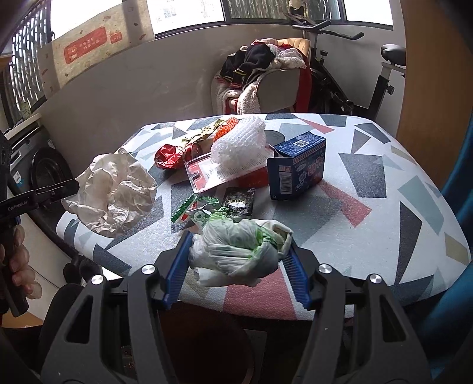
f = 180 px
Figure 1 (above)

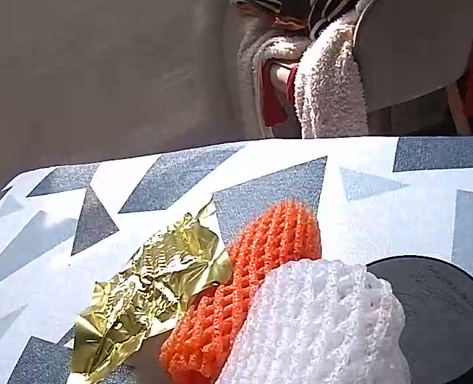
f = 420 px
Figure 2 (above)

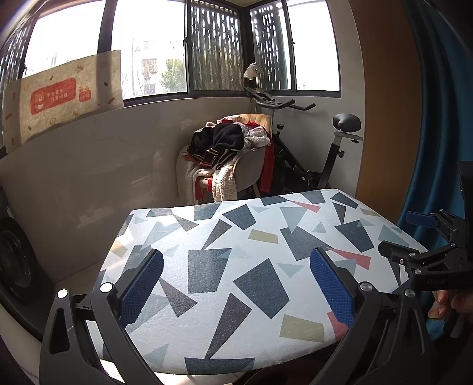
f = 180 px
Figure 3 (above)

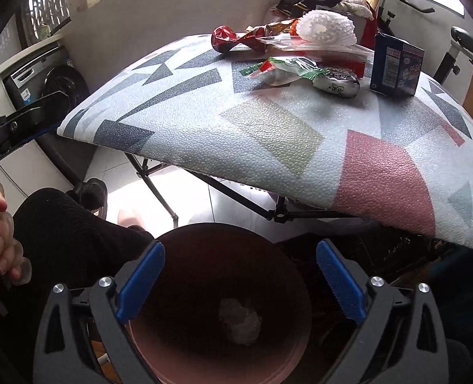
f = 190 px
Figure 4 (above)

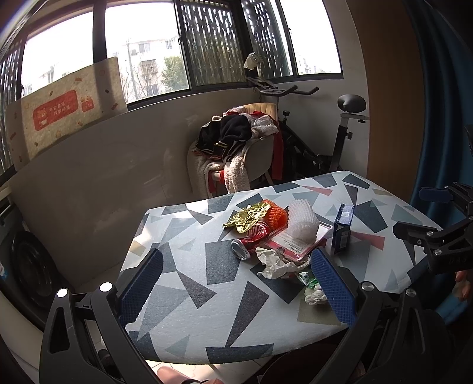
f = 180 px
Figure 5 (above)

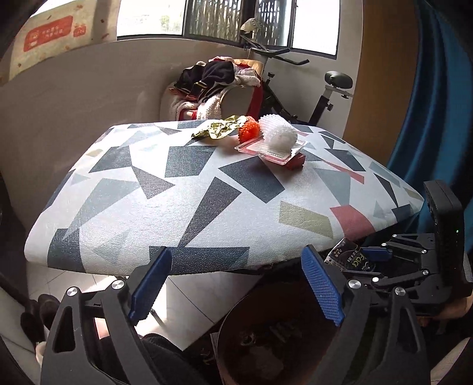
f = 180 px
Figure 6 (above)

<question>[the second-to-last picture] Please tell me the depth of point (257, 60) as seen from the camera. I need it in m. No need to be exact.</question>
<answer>Around 1.45m</answer>
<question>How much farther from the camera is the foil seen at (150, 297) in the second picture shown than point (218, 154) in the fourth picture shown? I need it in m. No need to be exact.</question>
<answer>0.09m</answer>
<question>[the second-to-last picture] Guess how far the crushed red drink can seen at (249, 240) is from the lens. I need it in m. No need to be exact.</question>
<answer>Around 0.40m</answer>
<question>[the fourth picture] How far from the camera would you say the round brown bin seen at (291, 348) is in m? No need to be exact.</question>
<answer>Around 0.17m</answer>
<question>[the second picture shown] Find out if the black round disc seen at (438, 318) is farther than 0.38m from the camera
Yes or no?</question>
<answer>No</answer>
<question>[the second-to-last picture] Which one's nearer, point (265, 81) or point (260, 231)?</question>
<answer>Point (260, 231)</answer>
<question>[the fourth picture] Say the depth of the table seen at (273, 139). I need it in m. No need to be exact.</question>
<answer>Around 0.13m</answer>
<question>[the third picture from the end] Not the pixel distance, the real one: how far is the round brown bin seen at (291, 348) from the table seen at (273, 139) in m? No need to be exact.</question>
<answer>Around 0.23m</answer>
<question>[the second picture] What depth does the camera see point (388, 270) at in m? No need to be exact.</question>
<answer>Around 0.23m</answer>
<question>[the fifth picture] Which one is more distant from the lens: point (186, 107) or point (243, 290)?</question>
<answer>Point (186, 107)</answer>
